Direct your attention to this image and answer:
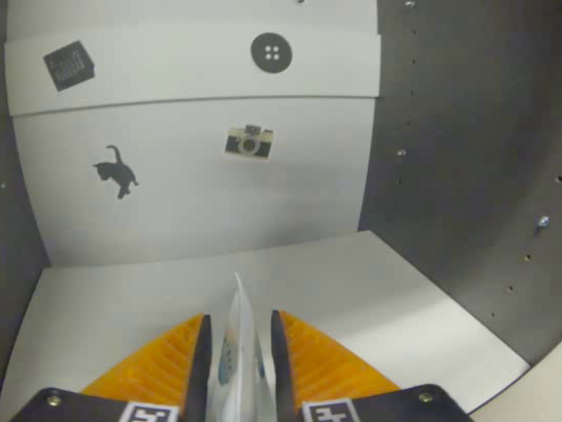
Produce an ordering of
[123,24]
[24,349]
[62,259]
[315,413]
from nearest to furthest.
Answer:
[315,413]
[24,349]
[123,24]
[62,259]

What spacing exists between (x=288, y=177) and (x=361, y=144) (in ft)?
0.305

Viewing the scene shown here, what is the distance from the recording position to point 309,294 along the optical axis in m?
0.270

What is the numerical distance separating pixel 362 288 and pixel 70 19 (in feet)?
1.183

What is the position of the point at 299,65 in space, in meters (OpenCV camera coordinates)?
(0.020, -0.154, 0.287)

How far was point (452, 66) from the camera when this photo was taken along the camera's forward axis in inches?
8.82

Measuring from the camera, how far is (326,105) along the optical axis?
0.316 m

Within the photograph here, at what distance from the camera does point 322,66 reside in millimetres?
295

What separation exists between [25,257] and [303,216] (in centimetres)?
27.9

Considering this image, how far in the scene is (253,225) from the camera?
0.343m

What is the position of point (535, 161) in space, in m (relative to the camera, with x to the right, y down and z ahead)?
(0.168, -0.032, 0.173)

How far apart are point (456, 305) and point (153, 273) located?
26.8 centimetres

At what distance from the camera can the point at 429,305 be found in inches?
10.05

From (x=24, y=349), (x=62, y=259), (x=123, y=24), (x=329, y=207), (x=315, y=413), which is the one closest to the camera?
(x=315, y=413)

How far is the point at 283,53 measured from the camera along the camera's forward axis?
0.277 metres

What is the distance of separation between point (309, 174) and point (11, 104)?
29.4 cm

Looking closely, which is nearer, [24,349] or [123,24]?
[24,349]

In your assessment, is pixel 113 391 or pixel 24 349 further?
pixel 24 349

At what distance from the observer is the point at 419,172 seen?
29.4cm

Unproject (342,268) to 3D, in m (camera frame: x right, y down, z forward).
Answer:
(0.058, 0.062, 0.310)

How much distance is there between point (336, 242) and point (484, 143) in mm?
194

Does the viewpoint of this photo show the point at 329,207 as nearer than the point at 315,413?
No

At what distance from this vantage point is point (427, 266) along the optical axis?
297 mm
